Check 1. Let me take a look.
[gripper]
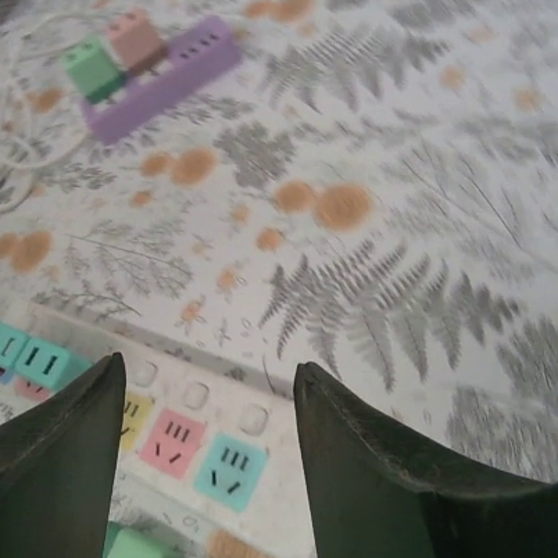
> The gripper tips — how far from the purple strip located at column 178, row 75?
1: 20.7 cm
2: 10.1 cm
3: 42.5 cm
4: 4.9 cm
3
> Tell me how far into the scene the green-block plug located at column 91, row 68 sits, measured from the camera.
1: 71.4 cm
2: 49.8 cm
2
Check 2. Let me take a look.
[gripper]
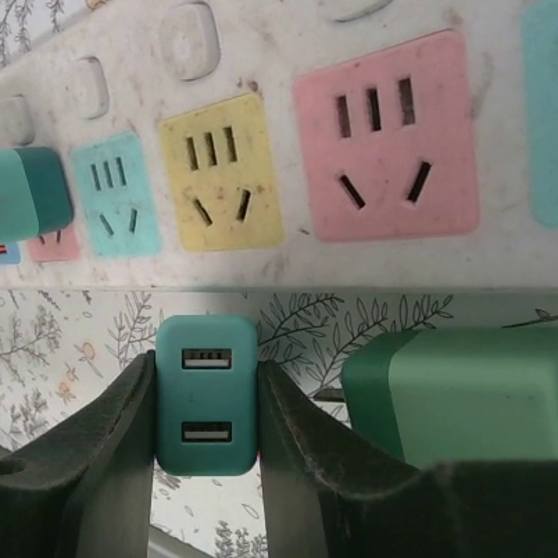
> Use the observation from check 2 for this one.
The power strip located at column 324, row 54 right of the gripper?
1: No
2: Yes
2
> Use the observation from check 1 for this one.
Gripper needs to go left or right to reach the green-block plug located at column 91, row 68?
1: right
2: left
2
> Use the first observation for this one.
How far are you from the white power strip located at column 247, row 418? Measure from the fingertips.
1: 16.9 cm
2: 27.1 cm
1
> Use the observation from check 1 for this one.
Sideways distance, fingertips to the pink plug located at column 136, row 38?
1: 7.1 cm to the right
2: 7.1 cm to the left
2
